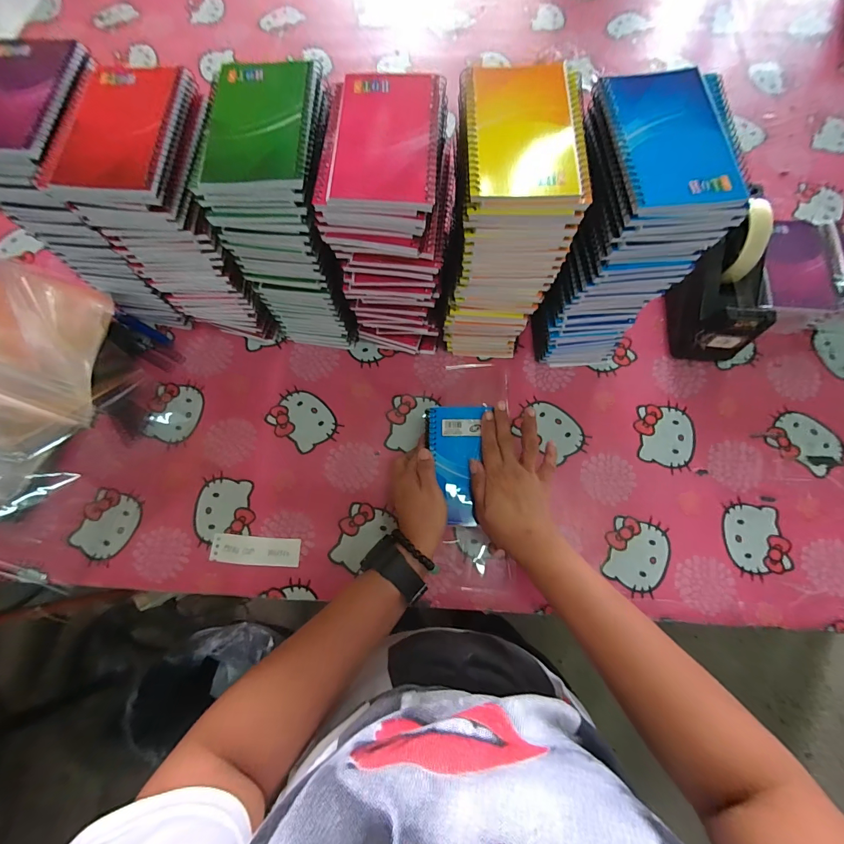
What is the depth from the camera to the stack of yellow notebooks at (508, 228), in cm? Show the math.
Opposite edges: (531, 64), (510, 359)
True size across the view: about 32.1 cm
Apparent size = sqrt((531 - 510)^2 + (359 - 64)^2) = 296 px
Focal length: about 370 px
Depth = focal length * true size / apparent size = 370 * 32.1 / 296 = 40.1 cm
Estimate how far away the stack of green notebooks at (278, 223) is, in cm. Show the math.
Opposite edges: (251, 63), (290, 340)
True size across the view: about 31.4 cm
Apparent size = sqrt((290 - 251)^2 + (340 - 63)^2) = 280 px
Depth = focal length * true size / apparent size = 370 * 31.4 / 280 = 41.5 cm
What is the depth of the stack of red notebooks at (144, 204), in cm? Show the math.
Opposite edges: (111, 66), (195, 321)
True size across the view: about 30.4 cm
Apparent size = sqrt((195 - 111)^2 + (321 - 66)^2) = 268 px
Depth = focal length * true size / apparent size = 370 * 30.4 / 268 = 42.0 cm
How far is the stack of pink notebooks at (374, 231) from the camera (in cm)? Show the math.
Opposite edges: (396, 75), (367, 342)
True size across the view: about 29.9 cm
Apparent size = sqrt((396 - 367)^2 + (342 - 75)^2) = 269 px
Depth = focal length * true size / apparent size = 370 * 29.9 / 269 = 41.1 cm
